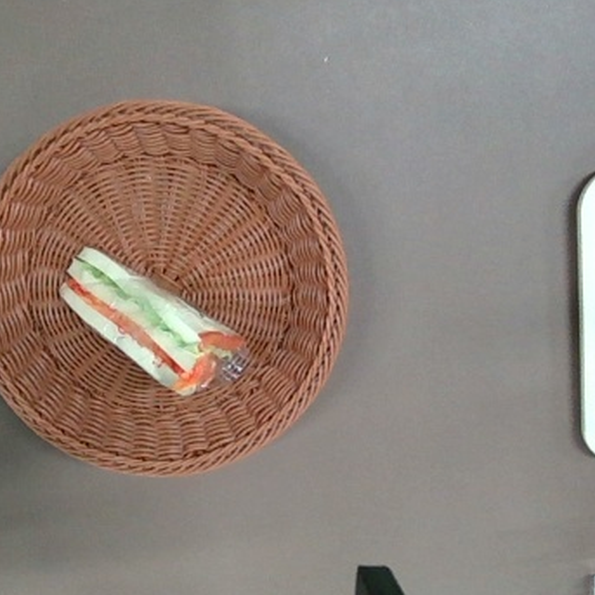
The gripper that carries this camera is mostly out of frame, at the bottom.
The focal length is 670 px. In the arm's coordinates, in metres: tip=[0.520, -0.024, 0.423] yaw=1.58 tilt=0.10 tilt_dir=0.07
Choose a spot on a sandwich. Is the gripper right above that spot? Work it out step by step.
Sandwich: at (151, 323)
Where the gripper would land: (189, 314)
Error right in the picture: about -0.027 m
Error up in the picture: about -0.005 m
Picture right, in the arm's axes = (cos(yaw), sin(yaw)) = (cos(1.58), sin(1.58)) = (-0.009, 1.000)
Picture up, in the arm's axes = (-sin(yaw), cos(yaw)) = (-1.000, -0.009)
Move = error right * picture right + error up * picture up = -0.027 * (-0.009, 1.000) + (-0.005) * (-1.000, -0.009) = (0.005, -0.027) m
Target = tip + move = (0.520, -0.024) + (0.005, -0.027) = (0.525, -0.051) m
Length of the move = sqrt(0.005^2 + (-0.027)^2) = 0.027 m
Lined up (within 0.02 m)? 0.027 >= 0.02, so no
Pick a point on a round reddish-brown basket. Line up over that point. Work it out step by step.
Round reddish-brown basket: at (18, 196)
Where the gripper would land: (189, 314)
Error right in the picture: about -0.126 m
Error up in the picture: about 0.082 m
Picture right, in the arm's axes = (cos(yaw), sin(yaw)) = (cos(1.58), sin(1.58)) = (-0.009, 1.000)
Picture up, in the arm's axes = (-sin(yaw), cos(yaw)) = (-1.000, -0.009)
Move = error right * picture right + error up * picture up = -0.126 * (-0.009, 1.000) + 0.082 * (-1.000, -0.009) = (-0.081, -0.127) m
Target = tip + move = (0.520, -0.024) + (-0.081, -0.127) = (0.439, -0.151) m
Length of the move = sqrt((-0.081)^2 + (-0.127)^2) = 0.151 m
Already lined up (within 0.02 m)? 0.151 >= 0.02, so no
